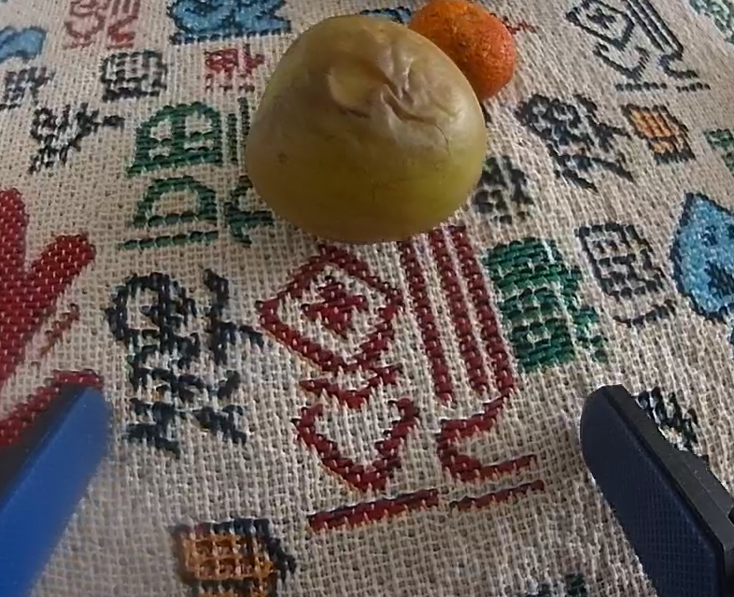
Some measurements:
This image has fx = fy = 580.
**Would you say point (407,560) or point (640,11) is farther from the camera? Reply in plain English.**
As for point (407,560) and point (640,11), the farther away is point (640,11).

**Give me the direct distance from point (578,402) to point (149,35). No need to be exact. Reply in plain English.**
A string stretched from point (578,402) to point (149,35) would measure 17 cm.

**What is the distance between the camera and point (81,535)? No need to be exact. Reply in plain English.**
The camera depth at point (81,535) is 10 cm.

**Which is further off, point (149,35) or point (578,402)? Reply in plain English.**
Of point (149,35) and point (578,402), the more remote from the camera is point (149,35).

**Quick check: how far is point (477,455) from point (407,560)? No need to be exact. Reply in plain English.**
The real-world distance between point (477,455) and point (407,560) is approximately 3 cm.

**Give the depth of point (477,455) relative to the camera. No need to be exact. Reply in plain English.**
From where the picture was taken, point (477,455) is about 12 cm away.

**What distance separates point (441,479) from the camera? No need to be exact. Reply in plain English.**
The distance from the camera to point (441,479) is 11 cm.

